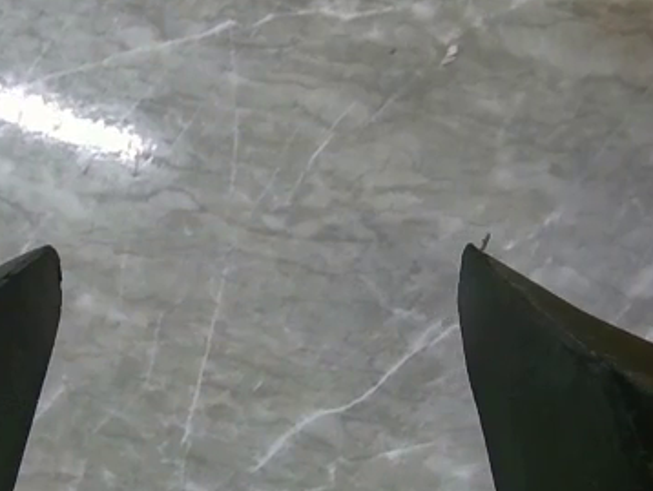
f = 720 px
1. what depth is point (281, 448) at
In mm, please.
Approximately 329 millimetres.
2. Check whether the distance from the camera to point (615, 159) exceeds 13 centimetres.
Yes
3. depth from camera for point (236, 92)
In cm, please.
27.7 centimetres or so.
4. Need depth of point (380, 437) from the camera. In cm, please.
Approximately 32.5 centimetres.
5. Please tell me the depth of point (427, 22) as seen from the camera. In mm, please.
The depth is 266 millimetres.
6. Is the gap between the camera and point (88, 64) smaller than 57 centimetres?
Yes
